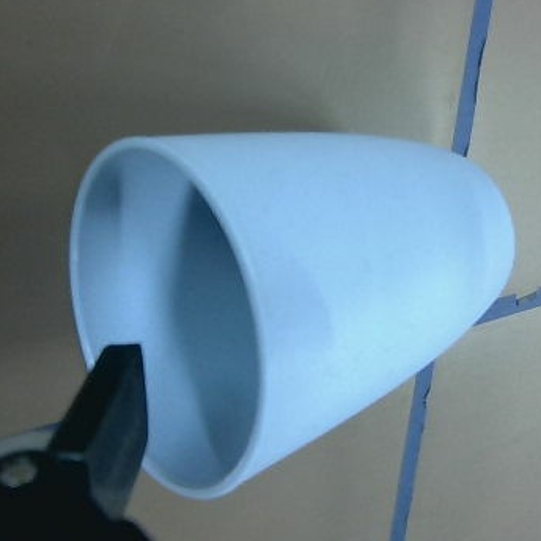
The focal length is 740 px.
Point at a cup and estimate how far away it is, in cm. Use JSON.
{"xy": [329, 279], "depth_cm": 14.7}
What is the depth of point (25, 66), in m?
0.173
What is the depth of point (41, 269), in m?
0.188
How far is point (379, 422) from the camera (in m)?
0.290
